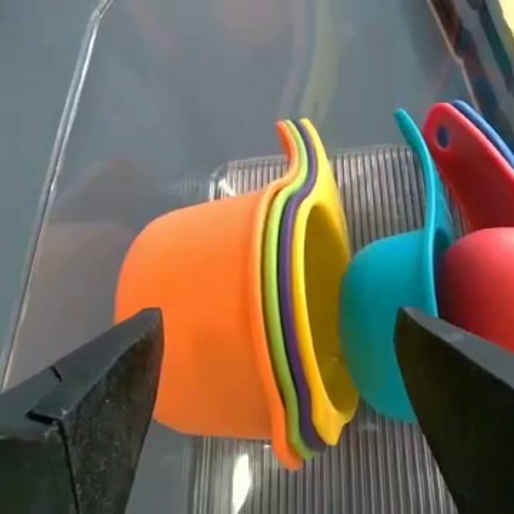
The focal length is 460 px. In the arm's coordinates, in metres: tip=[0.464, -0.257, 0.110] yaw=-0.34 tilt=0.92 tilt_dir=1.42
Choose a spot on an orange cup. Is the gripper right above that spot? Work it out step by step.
Orange cup: at (199, 329)
Where the gripper would land: (292, 333)
Gap right in the picture: about -0.025 m
Gap up in the picture: about 0.004 m
Picture right, in the arm's axes = (cos(yaw), sin(yaw)) = (cos(-0.34), sin(-0.34)) = (0.943, -0.333)
Picture up, in the arm's axes = (-sin(yaw), cos(yaw)) = (0.333, 0.943)
Move = gap right * picture right + gap up * picture up = -0.025 * (0.943, -0.333) + 0.004 * (0.333, 0.943) = (-0.022, 0.012) m
Target = tip + move = (0.464, -0.257) + (-0.022, 0.012) = (0.442, -0.245) m
Distance to move = sqrt((-0.022)^2 + 0.012^2) = 0.025 m
Lined up (within 0.02 m)? 0.025 >= 0.02, so no
